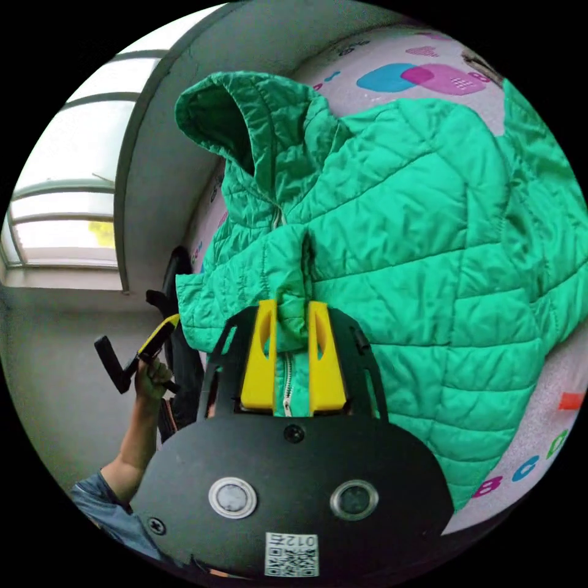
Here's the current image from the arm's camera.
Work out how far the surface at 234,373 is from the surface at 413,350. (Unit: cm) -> Around 9.6 cm
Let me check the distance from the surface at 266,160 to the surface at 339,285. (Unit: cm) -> Around 14.7 cm
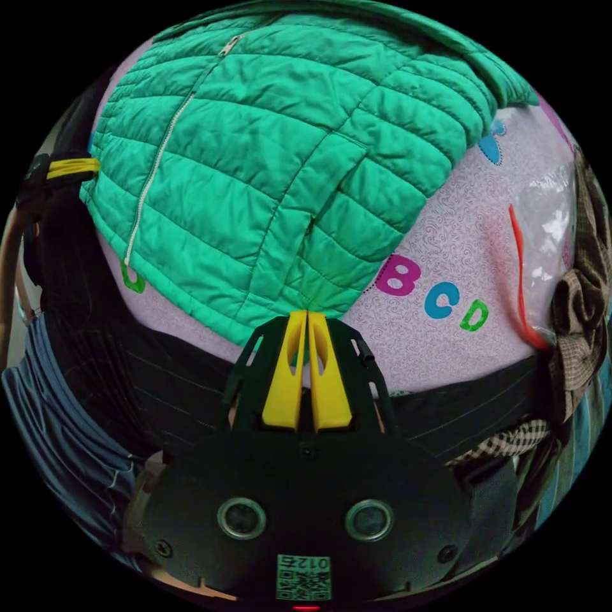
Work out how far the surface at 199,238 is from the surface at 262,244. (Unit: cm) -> Around 4.9 cm
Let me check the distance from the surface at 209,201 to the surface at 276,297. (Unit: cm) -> Around 8.1 cm
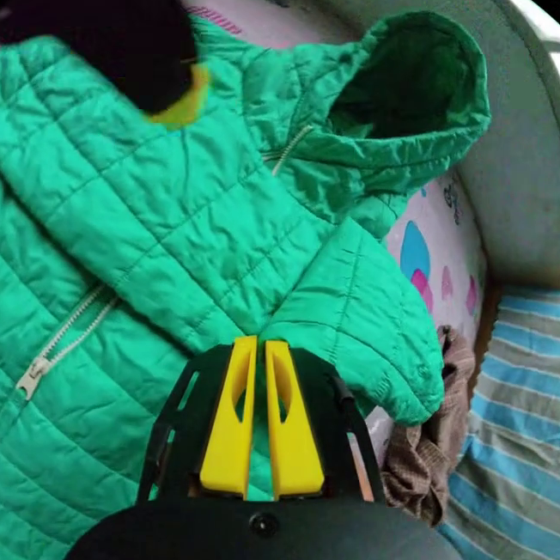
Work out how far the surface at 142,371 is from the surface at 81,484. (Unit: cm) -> Around 9.2 cm
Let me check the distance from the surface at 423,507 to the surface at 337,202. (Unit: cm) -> Around 51.4 cm
